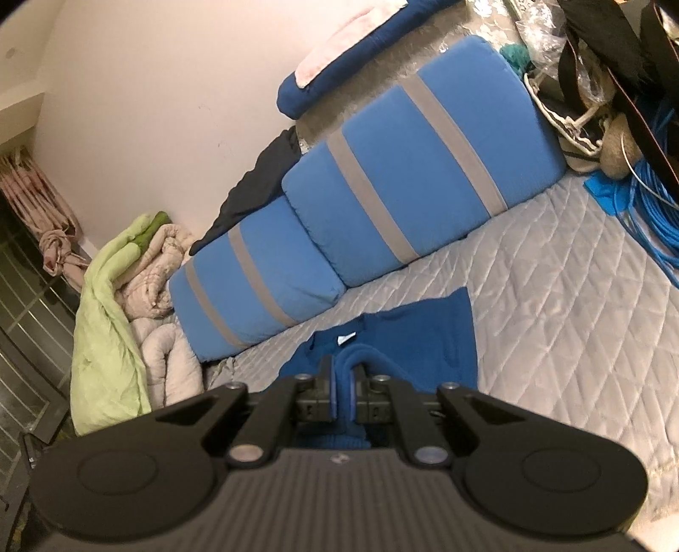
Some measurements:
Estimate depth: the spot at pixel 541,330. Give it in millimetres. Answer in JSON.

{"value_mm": 343}

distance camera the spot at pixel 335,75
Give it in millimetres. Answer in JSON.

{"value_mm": 577}

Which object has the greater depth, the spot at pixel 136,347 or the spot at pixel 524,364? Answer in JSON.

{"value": "spot at pixel 136,347"}

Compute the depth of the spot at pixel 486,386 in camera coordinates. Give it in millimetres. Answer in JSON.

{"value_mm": 349}

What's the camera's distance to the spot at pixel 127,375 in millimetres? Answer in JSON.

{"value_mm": 723}

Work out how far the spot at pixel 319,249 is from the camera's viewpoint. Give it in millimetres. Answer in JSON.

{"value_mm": 764}

